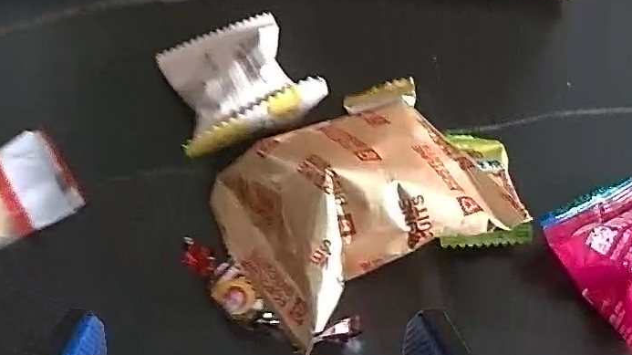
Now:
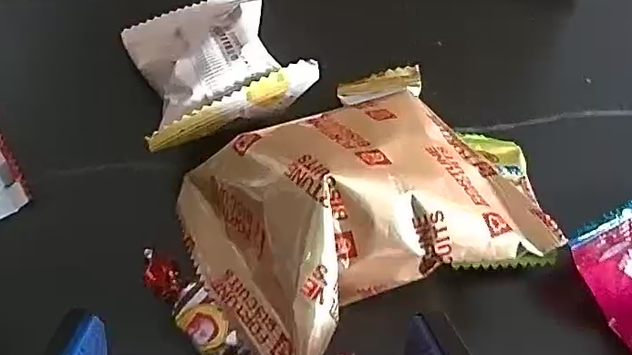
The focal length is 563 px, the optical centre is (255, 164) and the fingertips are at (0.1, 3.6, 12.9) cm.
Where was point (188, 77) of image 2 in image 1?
[216, 94]
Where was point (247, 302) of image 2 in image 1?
[269, 274]
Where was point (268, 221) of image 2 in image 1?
[285, 209]
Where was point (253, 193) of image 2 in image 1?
[273, 187]
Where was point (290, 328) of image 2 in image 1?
[304, 293]
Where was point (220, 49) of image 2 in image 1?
[242, 70]
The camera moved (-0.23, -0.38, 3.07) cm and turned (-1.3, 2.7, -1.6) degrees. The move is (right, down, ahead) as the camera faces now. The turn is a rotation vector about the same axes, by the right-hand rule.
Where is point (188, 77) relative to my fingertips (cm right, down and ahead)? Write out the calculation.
In image 1: (216, 94)
Lens distortion: small
Without the rotation = (216, 94) rotated by (1.3, -2.7, 1.6) degrees = (191, 79)
Shift in x = 191 − 188 = 3 px, too small to triangulate
Depth by eye ≈ 15.3 cm
Right of the camera = (x − centre x) × depth ÷ focal length = (188 − 255) × 15.3 ÷ 563 = -1.8 cm
Down from the camera = (y − centre y) × depth ÷ focal length = (77 − 164) × 15.3 ÷ 563 = -2.4 cm
From the fingertips = (right, down, depth) − fingertips = (-1.8, -2.4, 15.3) − (0.1, 3.6, 12.9) = (-1.9, -6.0, 2.4) cm
Would the fingertips close on that exact spot? no
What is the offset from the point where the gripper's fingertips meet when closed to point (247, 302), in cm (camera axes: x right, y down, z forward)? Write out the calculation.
In image 1: (269, 274)
Lens distortion: small
Without the rotation = (269, 274) rotated by (1.3, -2.7, 1.6) degrees = (240, 261)
Shift in y = 261 − 302 = -41 px
Pixels from centre = 261 − 164 = 97 px
Depth = (focal length × move down − pixels from centre × move ahead) ÷ shift = (563 × (-0.38) − 97 × 3.07) ÷ (-41) = (-213.94 − 297.79) ÷ (-41) = -511.73 ÷ (-41) = 12.5 cm
Right of the camera = (x − centre x) × depth ÷ focal length = (247 − 255) × 12.5 ÷ 563 = -0.2 cm
Down from the camera = (y − centre y) × depth ÷ focal length = (302 − 164) × 12.5 ÷ 563 = 3.1 cm
From the fingertips = (right, down, depth) − fingertips = (-0.2, 3.1, 12.5) − (0.1, 3.6, 12.9) = (-0.3, -0.5, -0.4) cm
Would the fingertips close on that exact spot? yes
